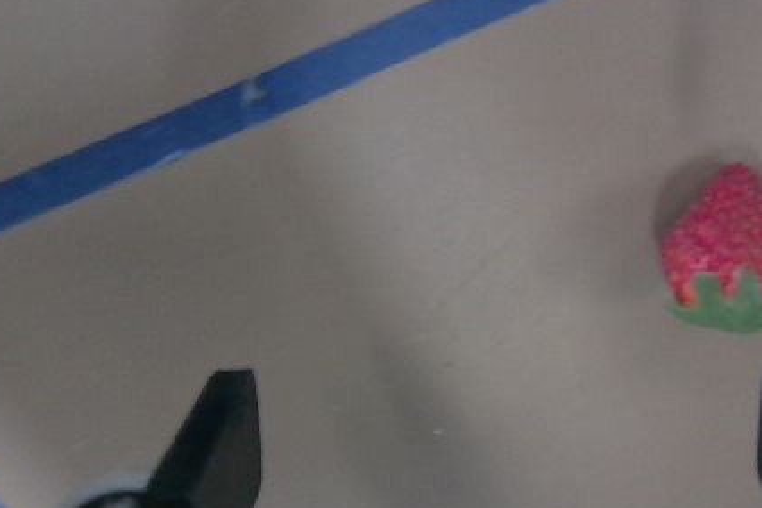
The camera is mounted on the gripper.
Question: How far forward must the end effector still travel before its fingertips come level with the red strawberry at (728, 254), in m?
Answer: 0.031 m.

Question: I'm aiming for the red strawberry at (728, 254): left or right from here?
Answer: Right.

